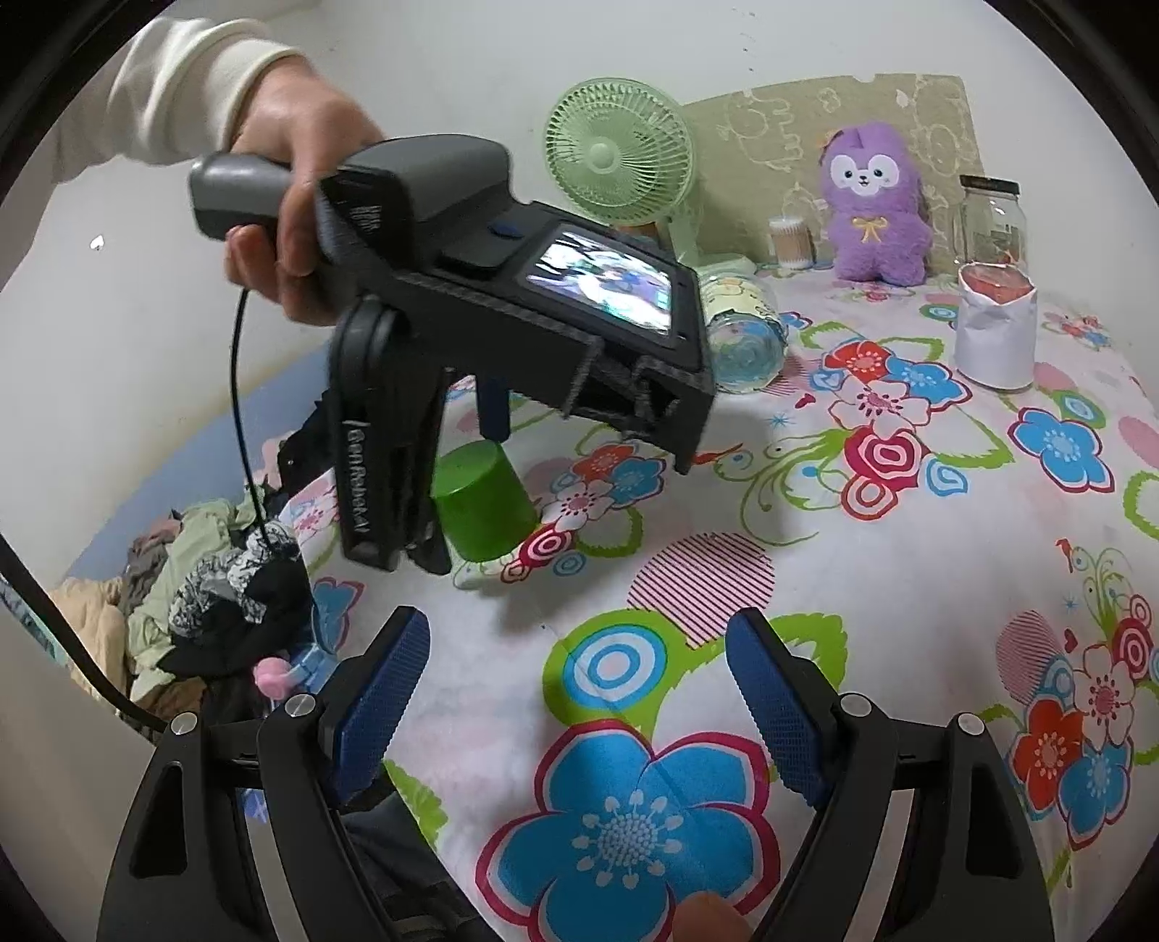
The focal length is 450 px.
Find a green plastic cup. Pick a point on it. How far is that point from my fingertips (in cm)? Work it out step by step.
Where the fingertips would meet: at (580, 618), depth ~ 12.9 cm
Green plastic cup: at (489, 514), depth ~ 21.8 cm
Ahead = object depth - fingertip depth = 21.8 - 12.9 = 8.9 cm
Right of the fingertips ~ -4.4 cm
Down from the fingertips ~ -2.7 cm
Distance = sqrt(ahead**2 + right**2 + down**2) = sqrt(8.9**2 + (-4.4)**2 + (-2.7)**2) = 10.3 cm
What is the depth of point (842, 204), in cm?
37.5
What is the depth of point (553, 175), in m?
0.507
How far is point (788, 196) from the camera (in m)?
0.483
